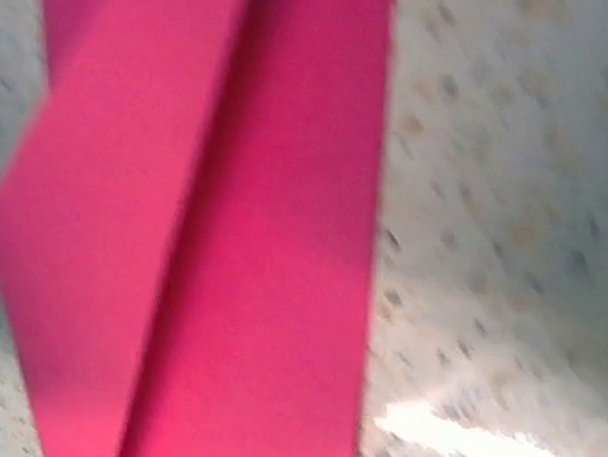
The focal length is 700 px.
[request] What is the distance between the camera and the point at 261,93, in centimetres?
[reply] 12.9
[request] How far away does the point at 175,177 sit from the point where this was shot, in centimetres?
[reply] 12.8
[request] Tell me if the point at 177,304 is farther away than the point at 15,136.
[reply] no
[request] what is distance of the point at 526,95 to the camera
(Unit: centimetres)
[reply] 10.3
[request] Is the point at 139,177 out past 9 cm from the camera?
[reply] yes
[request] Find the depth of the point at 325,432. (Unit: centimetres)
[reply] 13.8
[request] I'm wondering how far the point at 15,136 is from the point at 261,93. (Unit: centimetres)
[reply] 9.4
